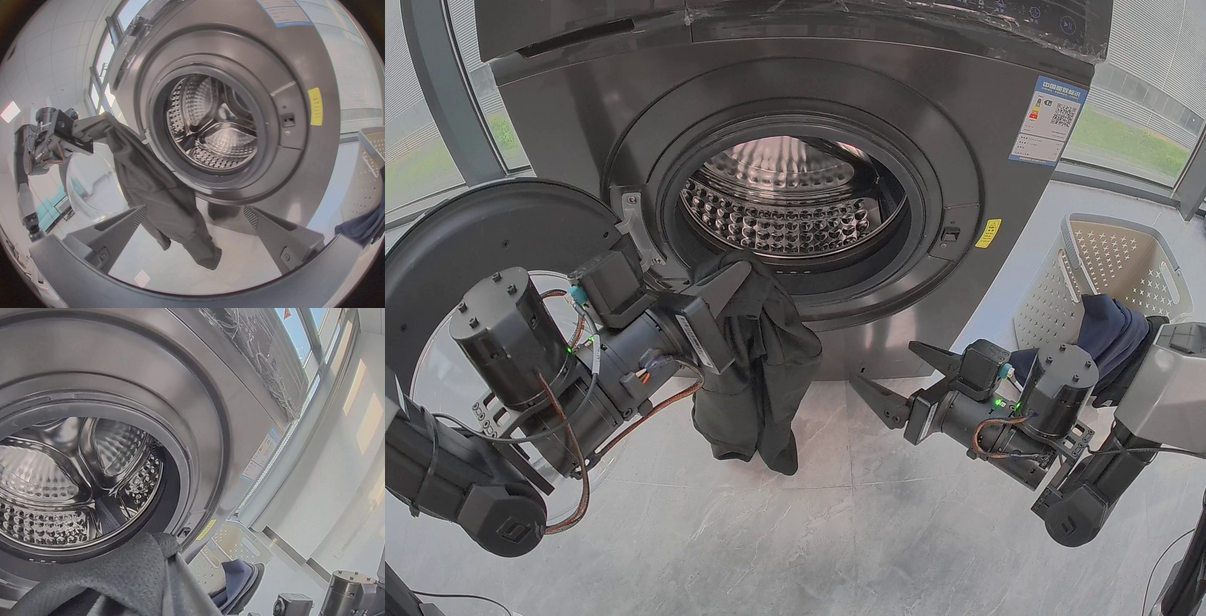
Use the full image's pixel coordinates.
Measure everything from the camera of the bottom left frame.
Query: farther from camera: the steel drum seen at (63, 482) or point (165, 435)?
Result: steel drum seen at (63, 482)
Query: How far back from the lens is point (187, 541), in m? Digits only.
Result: 0.395
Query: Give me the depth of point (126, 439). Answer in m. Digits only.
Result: 0.543
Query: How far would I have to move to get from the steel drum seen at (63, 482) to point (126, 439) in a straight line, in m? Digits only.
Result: 0.212
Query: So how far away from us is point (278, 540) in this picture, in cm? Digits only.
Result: 223.9
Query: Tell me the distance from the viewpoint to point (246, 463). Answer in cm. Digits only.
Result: 36.3
